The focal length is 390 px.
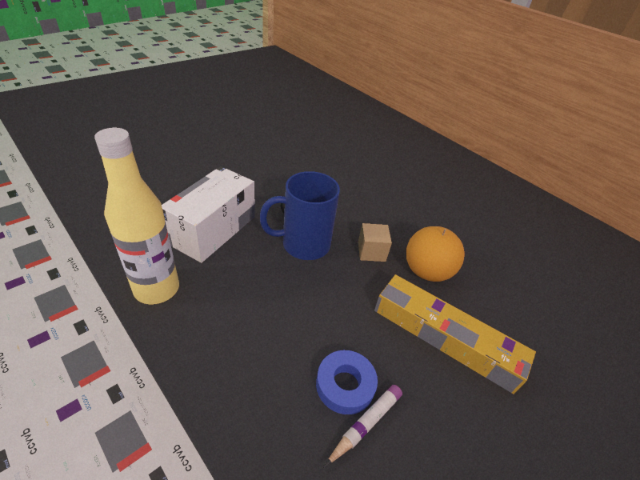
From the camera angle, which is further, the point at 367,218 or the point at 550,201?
the point at 550,201

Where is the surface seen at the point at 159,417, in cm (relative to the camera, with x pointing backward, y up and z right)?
(-99.4, -44.9, -40.6)

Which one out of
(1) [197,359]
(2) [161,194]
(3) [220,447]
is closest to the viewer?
(3) [220,447]

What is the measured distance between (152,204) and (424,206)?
1.594 ft

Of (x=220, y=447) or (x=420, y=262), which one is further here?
(x=420, y=262)

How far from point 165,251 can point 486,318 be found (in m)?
0.44

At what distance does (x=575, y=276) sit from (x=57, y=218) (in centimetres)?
162.8

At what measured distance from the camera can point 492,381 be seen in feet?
1.60

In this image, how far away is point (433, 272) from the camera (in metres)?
0.56

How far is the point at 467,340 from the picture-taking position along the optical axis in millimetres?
484

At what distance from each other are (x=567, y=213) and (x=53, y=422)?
49.42 inches

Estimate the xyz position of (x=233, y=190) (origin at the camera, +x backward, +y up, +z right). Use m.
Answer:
(-0.591, 0.075, -0.131)

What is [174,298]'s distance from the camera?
529mm

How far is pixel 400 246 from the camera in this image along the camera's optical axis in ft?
2.13

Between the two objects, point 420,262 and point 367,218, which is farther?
point 367,218

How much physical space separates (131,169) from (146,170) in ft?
1.18

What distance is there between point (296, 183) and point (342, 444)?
35.0 cm

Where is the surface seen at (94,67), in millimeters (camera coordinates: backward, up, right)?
(-2432, 1068, -1395)

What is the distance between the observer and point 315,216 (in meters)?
0.55

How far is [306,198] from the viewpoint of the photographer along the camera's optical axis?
0.61 metres

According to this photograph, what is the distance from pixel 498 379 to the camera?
0.48m

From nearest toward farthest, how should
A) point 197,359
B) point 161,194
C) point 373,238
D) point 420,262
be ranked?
1. point 197,359
2. point 420,262
3. point 373,238
4. point 161,194

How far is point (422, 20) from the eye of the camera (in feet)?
2.85
